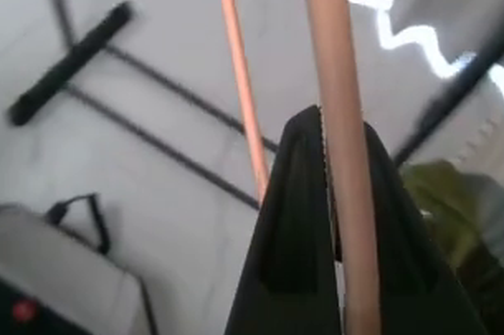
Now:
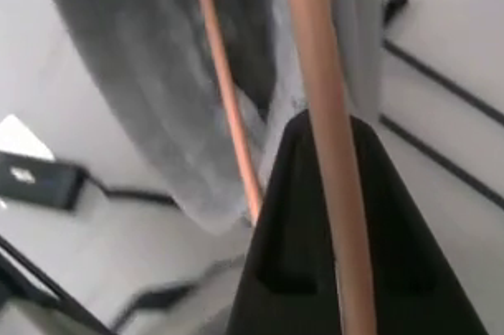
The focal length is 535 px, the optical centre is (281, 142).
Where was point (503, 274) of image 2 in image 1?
[208, 238]
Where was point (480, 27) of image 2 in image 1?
[194, 38]
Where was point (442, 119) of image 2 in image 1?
[159, 112]
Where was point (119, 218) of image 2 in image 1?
out of view
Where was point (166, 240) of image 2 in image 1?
out of view
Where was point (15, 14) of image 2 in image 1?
out of view
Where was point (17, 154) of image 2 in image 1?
out of view
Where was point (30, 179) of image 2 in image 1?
out of view
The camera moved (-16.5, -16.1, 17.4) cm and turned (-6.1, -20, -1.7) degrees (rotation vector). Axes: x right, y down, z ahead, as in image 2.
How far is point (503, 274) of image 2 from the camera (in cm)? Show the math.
In image 1: (208, 238)
Lens distortion: small
With the camera's turn undone = (208, 238) rotated by (6.1, 20, 1.7) degrees = (395, 181)
Shift in x = 395 - 503 = -108 px
Pixels from centre = 395 - 281 = 114 px
Depth = (focal length · move right - pixels from centre · move ahead) / shift = (535 · (-16.5) - 114 · 17.4) / (-108) = (-8827.5 - 1983.6) / (-108) = -10811.1 / (-108) = 100.1 cm
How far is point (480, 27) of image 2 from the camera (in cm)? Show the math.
In image 1: (194, 38)
Lens distortion: small
With the camera's turn undone = (194, 38) rotated by (6.1, 20, 1.7) degrees = (387, -24)
Shift in x = 387 - 480 = -93 px
Pixels from centre = 387 - 281 = 106 px
Depth = (focal length · move right - pixels from centre · move ahead) / shift = (535 · (-16.5) - 106 · 17.4) / (-93) = (-8827.5 - 1844.4) / (-93) = -10671.9 / (-93) = 114.8 cm
